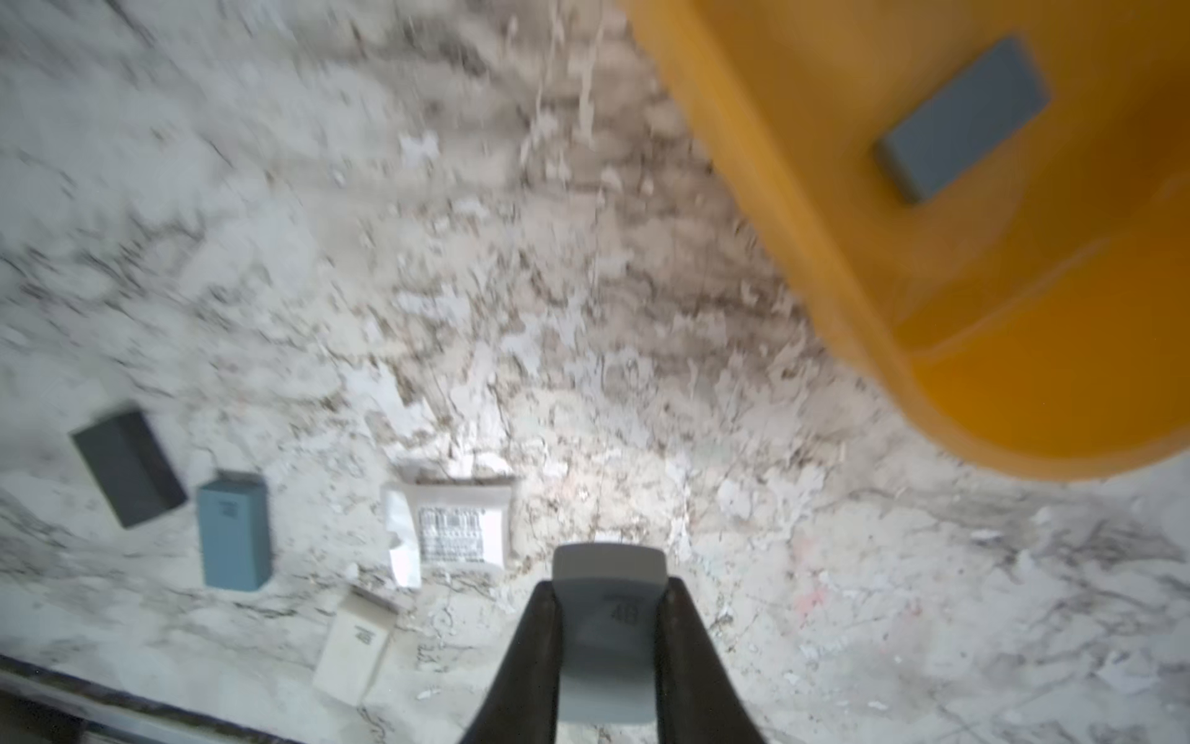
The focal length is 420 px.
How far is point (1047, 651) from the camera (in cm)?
17.8
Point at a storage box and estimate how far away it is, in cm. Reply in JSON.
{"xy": [966, 323], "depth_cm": 15.2}
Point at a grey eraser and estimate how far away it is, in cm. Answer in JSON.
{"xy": [608, 638], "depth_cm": 8.8}
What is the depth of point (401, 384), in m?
0.172
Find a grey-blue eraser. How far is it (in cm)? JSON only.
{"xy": [962, 119], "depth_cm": 13.3}
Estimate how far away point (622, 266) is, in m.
0.159
